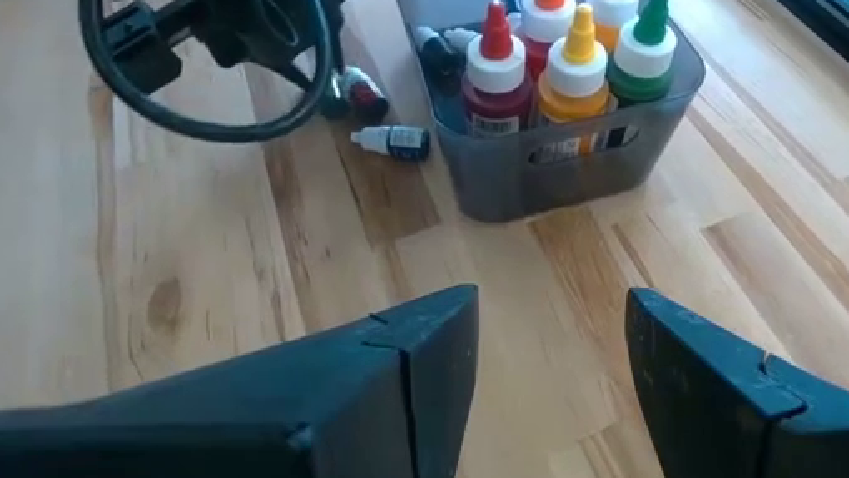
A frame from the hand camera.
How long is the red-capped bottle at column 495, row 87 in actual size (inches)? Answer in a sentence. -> The physical length of the red-capped bottle at column 495, row 87 comes to roughly 2.4 in.
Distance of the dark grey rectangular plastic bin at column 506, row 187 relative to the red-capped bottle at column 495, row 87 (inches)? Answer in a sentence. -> The red-capped bottle at column 495, row 87 and the dark grey rectangular plastic bin at column 506, row 187 are 2.4 in apart.
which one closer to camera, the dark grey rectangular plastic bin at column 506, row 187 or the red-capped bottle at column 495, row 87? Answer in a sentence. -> When the dark grey rectangular plastic bin at column 506, row 187 and the red-capped bottle at column 495, row 87 are compared by distance to the camera, the closer is the red-capped bottle.
